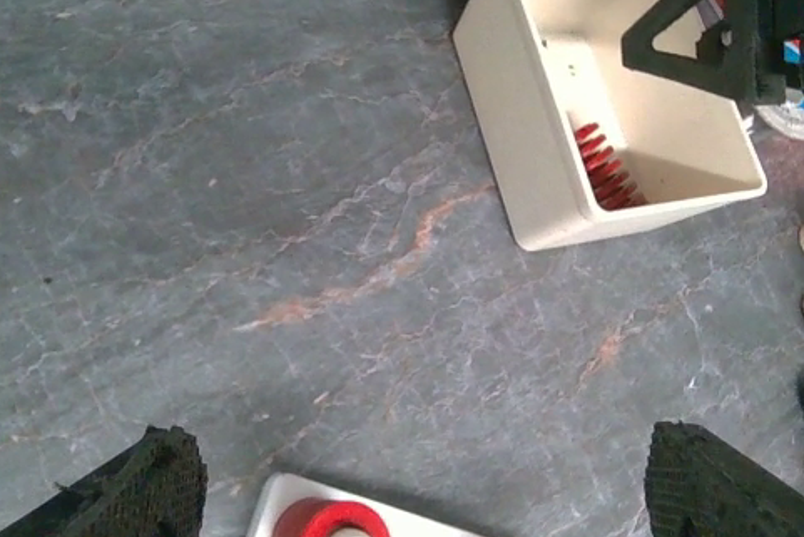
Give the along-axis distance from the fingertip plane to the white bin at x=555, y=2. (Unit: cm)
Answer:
32.8 cm.
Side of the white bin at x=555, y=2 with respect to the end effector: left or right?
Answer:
Right.
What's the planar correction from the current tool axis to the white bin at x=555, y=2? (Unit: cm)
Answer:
Right by 6.8 cm, up by 4.4 cm.
